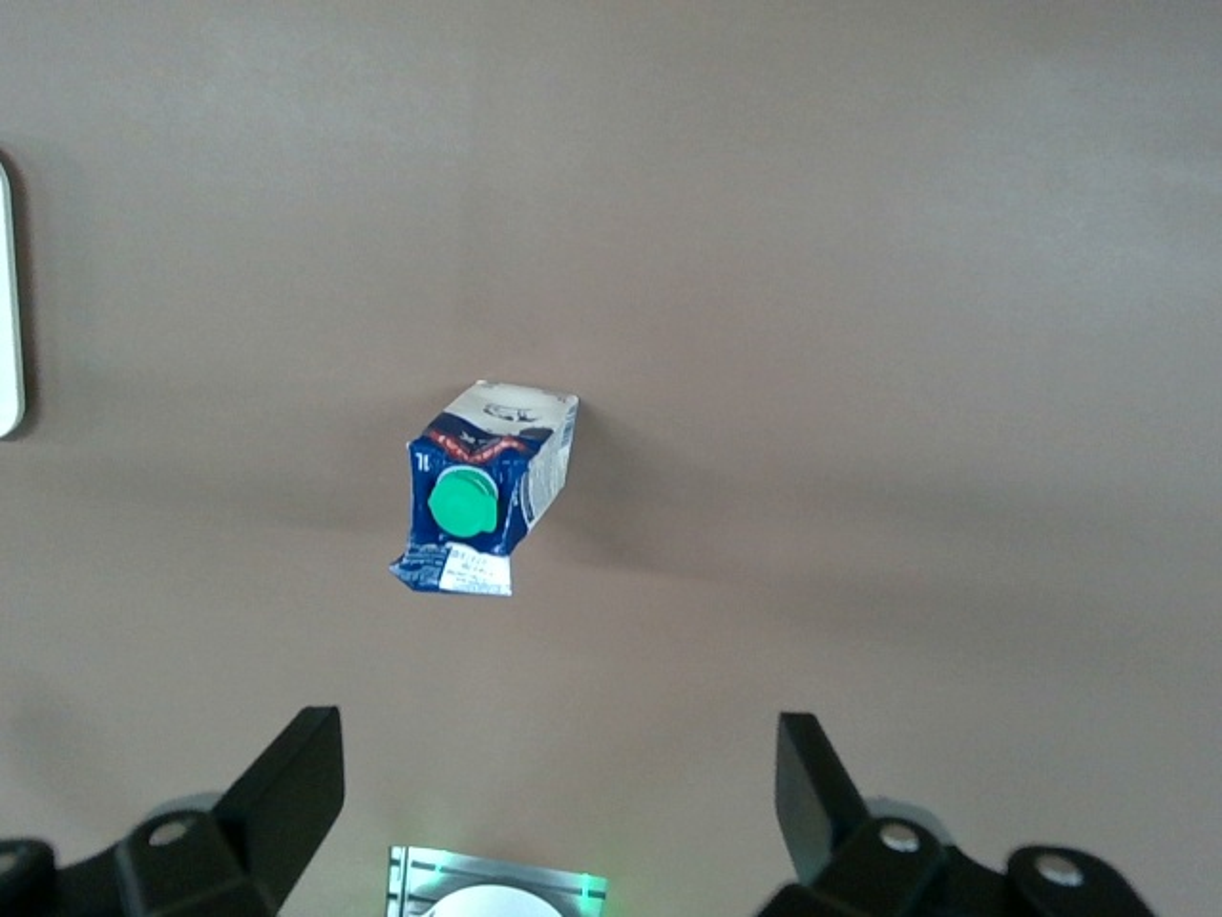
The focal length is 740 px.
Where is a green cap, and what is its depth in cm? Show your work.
Location: (464, 491)
Edges: (463, 467), (463, 537)
Span in the image = 537 - 467 = 70 px
Actual span ≈ 3.4 cm
Distance = focal length × actual span / span in the image = 740 × 3.4 / 70 = 35.9 cm
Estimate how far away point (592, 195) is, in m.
0.50
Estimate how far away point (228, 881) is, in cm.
9.6
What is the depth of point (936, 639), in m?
0.57
